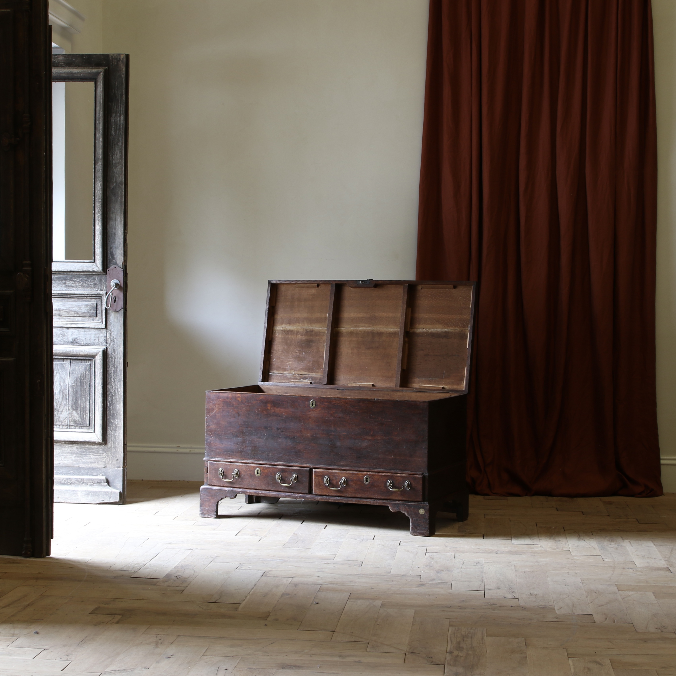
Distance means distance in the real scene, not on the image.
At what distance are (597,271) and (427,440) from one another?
1494 millimetres

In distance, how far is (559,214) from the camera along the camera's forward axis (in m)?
4.03

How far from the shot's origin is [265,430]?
344 cm

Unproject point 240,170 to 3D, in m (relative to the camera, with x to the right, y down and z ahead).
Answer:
(-0.56, -0.96, 4.38)

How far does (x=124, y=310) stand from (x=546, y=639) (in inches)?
102

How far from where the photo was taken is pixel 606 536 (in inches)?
128

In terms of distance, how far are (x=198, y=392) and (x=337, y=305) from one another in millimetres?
1095

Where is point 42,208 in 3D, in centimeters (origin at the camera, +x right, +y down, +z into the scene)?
(-111, -49, 286)

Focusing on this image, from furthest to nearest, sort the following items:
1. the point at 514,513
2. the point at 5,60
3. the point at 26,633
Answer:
the point at 514,513, the point at 5,60, the point at 26,633

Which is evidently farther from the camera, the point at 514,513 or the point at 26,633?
the point at 514,513

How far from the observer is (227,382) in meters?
4.43

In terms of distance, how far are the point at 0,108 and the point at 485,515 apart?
2717mm

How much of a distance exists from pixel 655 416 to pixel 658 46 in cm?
197

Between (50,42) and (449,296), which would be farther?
(449,296)

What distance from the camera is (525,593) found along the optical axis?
253cm

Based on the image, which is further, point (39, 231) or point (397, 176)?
point (397, 176)

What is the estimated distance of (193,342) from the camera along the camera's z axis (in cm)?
444

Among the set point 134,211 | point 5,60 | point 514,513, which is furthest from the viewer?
point 134,211

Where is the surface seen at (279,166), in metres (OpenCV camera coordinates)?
(-0.34, -0.98, 4.34)

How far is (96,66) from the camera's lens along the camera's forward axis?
3.81 m

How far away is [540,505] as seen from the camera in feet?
12.6

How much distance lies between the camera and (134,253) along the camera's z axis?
4.46 metres

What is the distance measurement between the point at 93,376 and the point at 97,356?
11 centimetres
